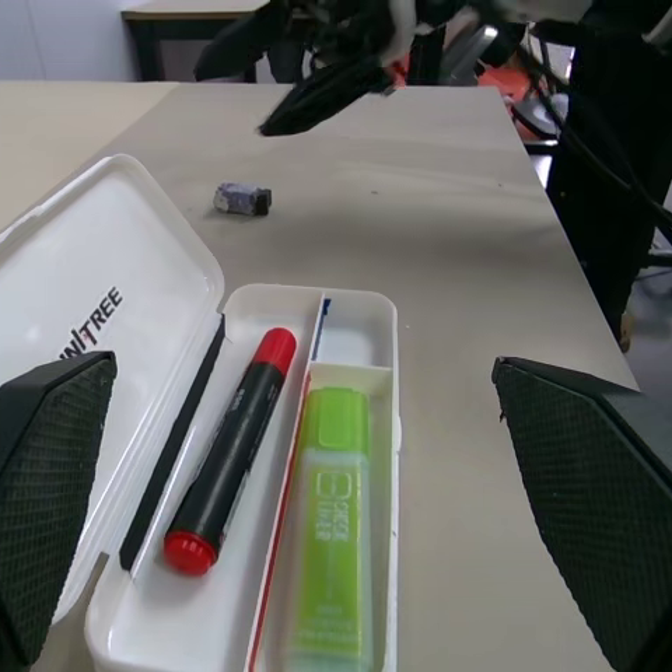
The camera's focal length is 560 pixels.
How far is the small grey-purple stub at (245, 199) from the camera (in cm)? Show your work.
Real size: about 3.9 cm
Edges: (215, 196), (270, 203)
Size in pixels = sqrt((270 - 215)^2 + (203 - 196)^2) = 55 px
Distance from the camera = focal length * real size / size in pixels = 560 * 3.9 / 55 = 39.7 cm
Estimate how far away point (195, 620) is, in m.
0.167
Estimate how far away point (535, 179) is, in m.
0.434
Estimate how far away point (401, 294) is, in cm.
30.7
